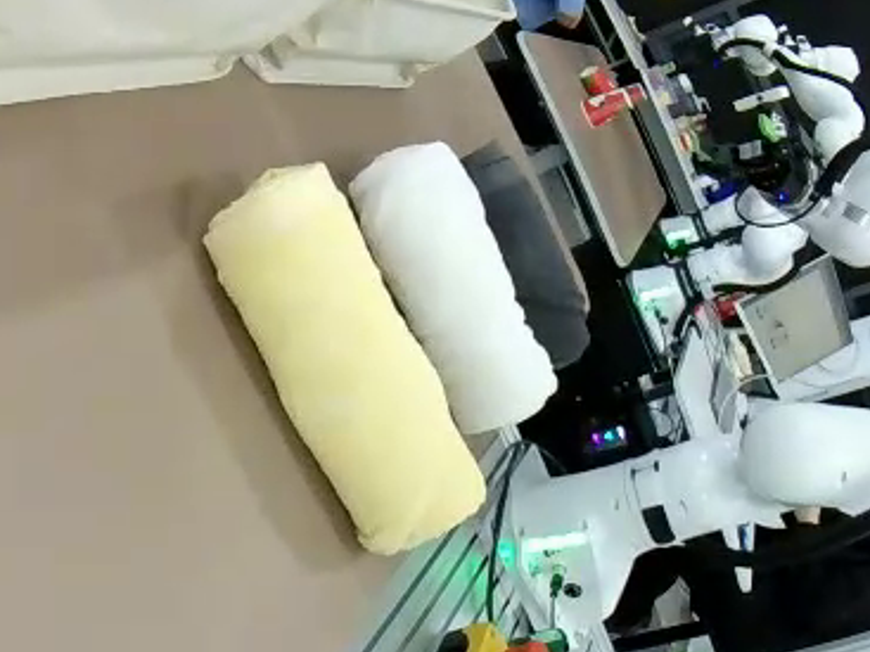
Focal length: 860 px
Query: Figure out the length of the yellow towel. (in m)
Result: 0.207 m
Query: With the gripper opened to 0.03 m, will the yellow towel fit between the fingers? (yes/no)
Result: no
